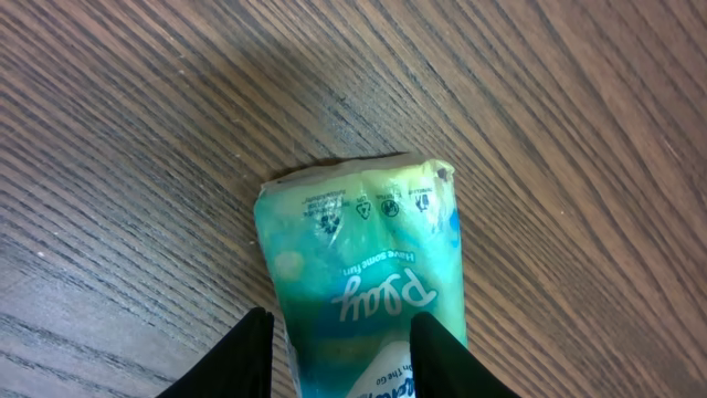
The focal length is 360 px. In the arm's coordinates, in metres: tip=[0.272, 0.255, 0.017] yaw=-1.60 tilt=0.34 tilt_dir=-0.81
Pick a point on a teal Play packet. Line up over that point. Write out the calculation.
Teal Play packet: at (359, 265)
Spot straight below the gripper: (349, 328)
Gap right in the image ≈ 0.001 m
Gap up in the image ≈ 0.018 m
Image right, in the arm's axes = (cos(yaw), sin(yaw)) = (cos(-1.60), sin(-1.60)) = (-0.029, -1.000)
Image up, in the arm's axes = (-sin(yaw), cos(yaw)) = (1.000, -0.029)
Move = gap right × image right + gap up × image up = 0.001 × (-0.029, -1.000) + 0.018 × (1.000, -0.029) = (0.018, -0.002) m
Target = tip + move = (0.272, 0.255) + (0.018, -0.002) = (0.290, 0.253) m
Distance to move = √(0.018² + (-0.002)²) = 0.018 m
Lined up already (within 0.02 m)? 0.018 < 0.02, so yes
